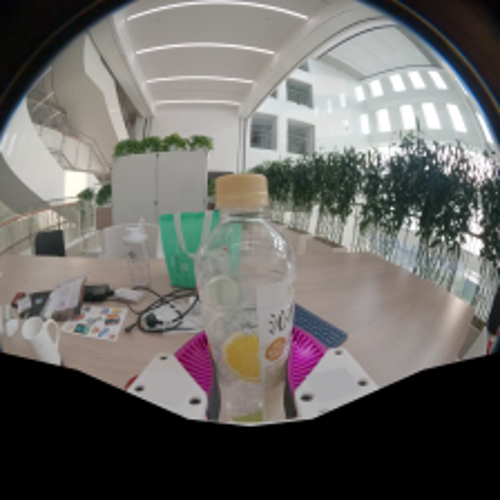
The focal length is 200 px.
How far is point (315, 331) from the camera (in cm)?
43.6
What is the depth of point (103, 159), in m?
4.538
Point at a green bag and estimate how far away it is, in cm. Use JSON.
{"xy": [184, 235], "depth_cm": 58.7}
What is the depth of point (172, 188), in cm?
267.6
